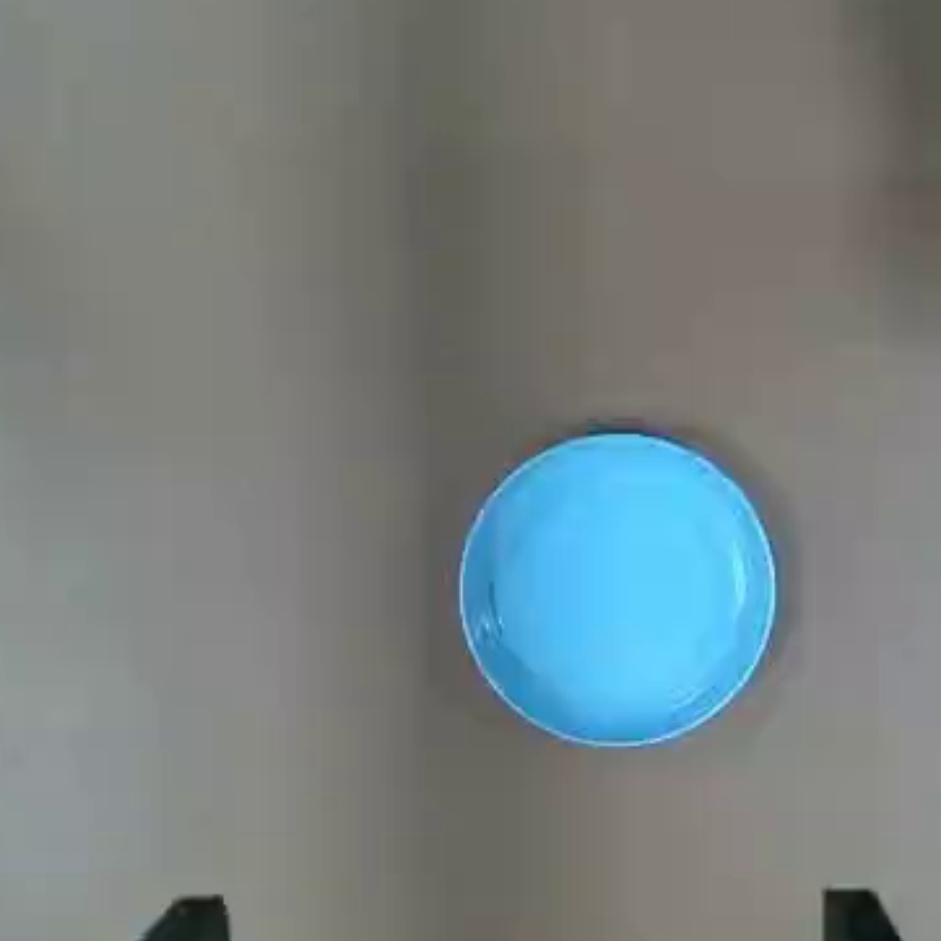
### What would you say the width of the blue plate is? Measure in metres.
0.197 m

### depth from camera for the blue plate
Measure in metres.
0.653 m

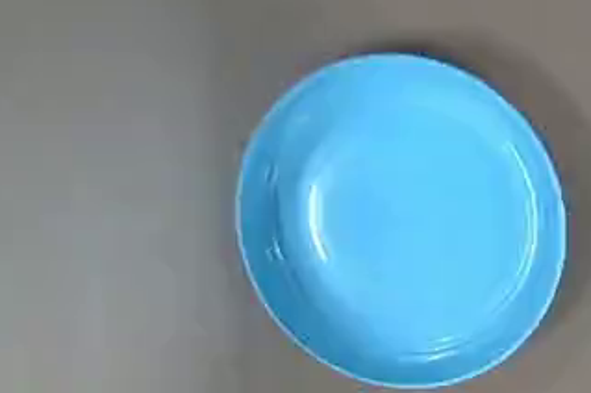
### depth from camera for the blue plate
Measure in metres.
0.422 m

